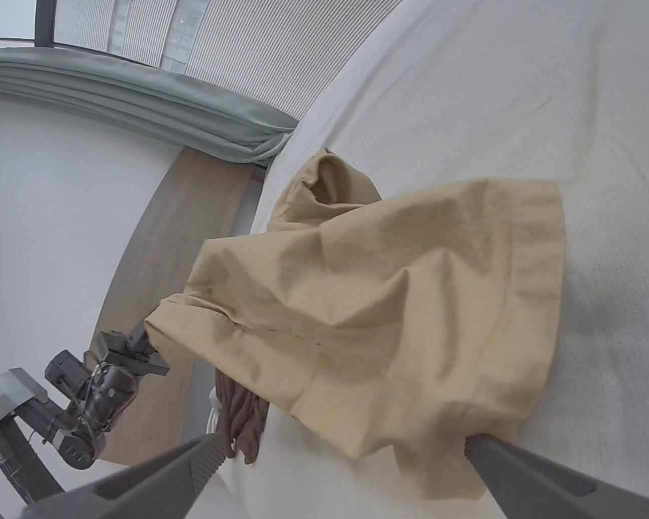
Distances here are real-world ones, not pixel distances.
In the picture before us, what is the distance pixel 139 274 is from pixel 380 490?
108.8 centimetres

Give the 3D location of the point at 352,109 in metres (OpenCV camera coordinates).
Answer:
(0.058, -0.339, 0.556)

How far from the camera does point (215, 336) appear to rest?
0.803 ft

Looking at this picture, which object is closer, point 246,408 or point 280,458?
point 280,458

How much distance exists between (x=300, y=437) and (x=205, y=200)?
1169mm

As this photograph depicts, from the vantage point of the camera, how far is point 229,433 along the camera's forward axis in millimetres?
449

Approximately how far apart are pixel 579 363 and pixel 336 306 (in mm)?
136

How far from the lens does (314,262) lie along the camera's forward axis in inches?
6.40

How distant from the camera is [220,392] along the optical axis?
0.509 m

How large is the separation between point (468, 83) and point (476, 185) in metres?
0.229

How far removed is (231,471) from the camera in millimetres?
470

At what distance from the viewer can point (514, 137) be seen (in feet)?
0.567

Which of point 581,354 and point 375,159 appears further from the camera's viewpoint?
point 375,159

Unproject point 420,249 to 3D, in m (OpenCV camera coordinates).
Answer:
(0.049, -0.006, 0.130)

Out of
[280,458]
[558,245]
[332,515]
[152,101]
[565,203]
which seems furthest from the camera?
[152,101]

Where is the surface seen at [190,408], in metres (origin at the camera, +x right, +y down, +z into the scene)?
(-0.492, 0.510, 0.776)

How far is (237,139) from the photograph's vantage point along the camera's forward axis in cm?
124.1

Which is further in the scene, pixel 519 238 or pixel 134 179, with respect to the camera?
pixel 134 179

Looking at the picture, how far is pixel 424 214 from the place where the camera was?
0.410 ft

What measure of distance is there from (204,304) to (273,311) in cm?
13.1

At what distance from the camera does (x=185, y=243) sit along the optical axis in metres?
1.056

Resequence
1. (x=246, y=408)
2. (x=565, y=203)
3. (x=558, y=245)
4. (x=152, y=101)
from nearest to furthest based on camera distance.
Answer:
(x=558, y=245), (x=565, y=203), (x=246, y=408), (x=152, y=101)

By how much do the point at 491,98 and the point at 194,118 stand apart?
51.80 inches
